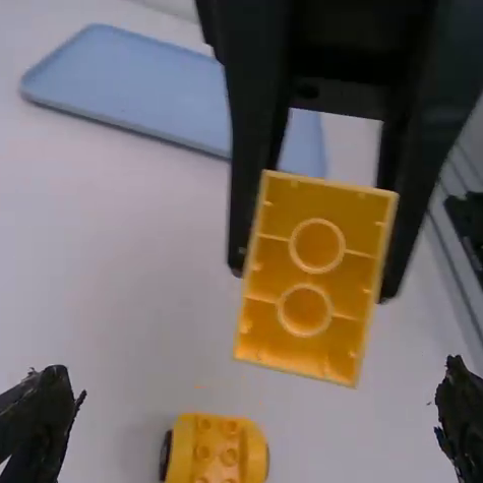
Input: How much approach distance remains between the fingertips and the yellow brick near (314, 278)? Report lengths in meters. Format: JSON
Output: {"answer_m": 0.014}
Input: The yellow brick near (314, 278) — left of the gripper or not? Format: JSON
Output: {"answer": false}
